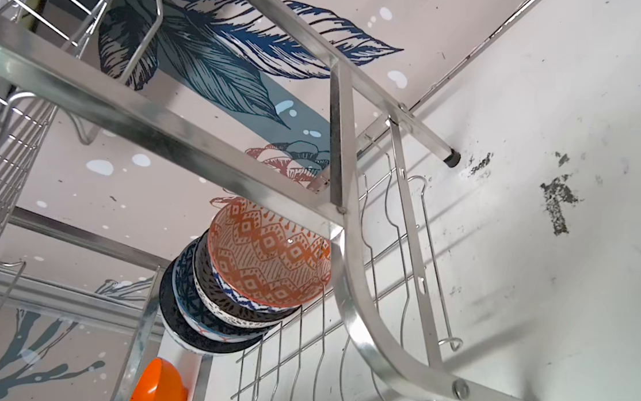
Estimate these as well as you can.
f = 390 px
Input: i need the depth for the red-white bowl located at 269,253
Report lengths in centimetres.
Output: 42.9 centimetres.
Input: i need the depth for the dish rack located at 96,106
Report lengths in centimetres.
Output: 15.1 centimetres.
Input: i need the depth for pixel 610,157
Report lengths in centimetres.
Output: 23.8 centimetres.
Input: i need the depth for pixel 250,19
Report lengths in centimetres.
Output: 48.1 centimetres.
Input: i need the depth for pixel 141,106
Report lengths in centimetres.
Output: 15.7 centimetres.
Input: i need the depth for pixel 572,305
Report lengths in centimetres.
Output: 22.1 centimetres.
